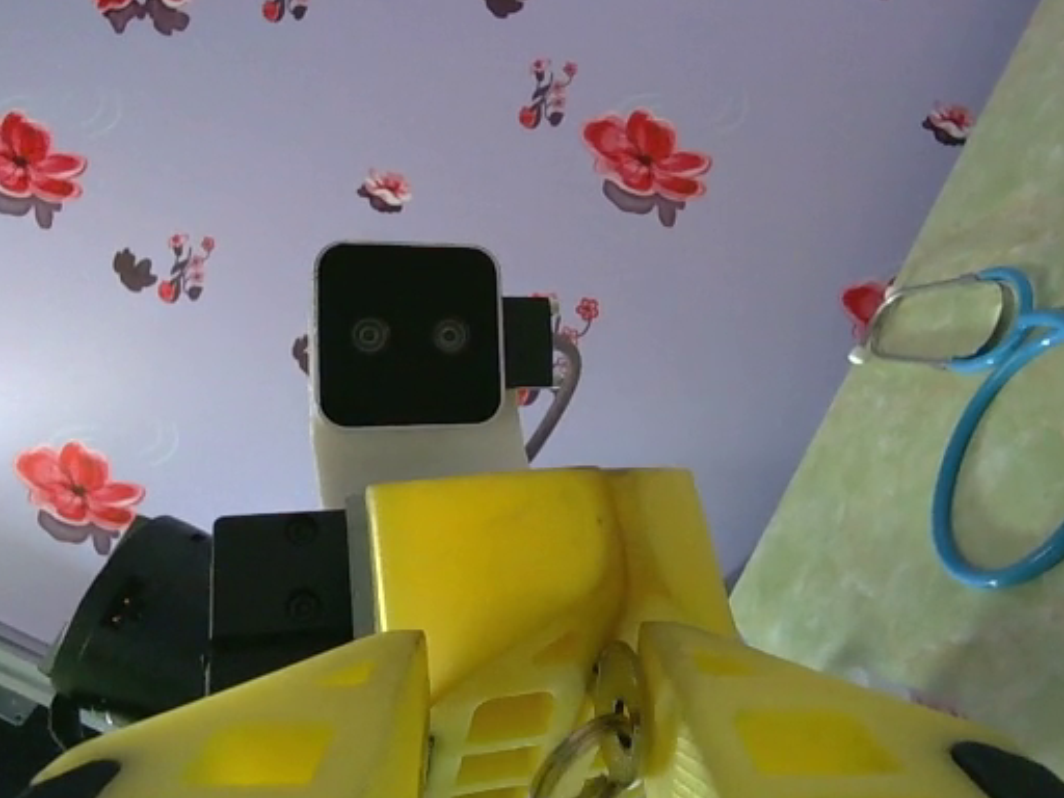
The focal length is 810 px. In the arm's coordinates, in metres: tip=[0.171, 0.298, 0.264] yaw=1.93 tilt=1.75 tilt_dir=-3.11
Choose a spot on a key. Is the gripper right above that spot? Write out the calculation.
Key: pixel (620, 690)
Spot straight below the gripper: right of the image
Offset right in the image ≈ 0.002 m
Offset up in the image ≈ 0.000 m
Image right, in the arm's axes = (cos(yaw), sin(yaw)) = (cos(1.93), sin(1.93)) = (-0.352, 0.936)
Image up, in the arm's axes = (-sin(yaw), cos(yaw)) = (-0.936, -0.352)
Move = offset right × image right + offset up × image up = 0.002 × (-0.352, 0.936) + 0.000 × (-0.936, -0.352) = (-0.001, 0.002) m
Goal = tip + move = (0.171, 0.298) + (-0.001, 0.002) = (0.170, 0.300) m
Distance to move = √((-0.001)² + 0.002²) = 0.002 m
Lined up (within 0.02 m)? 0.002 < 0.02, so yes
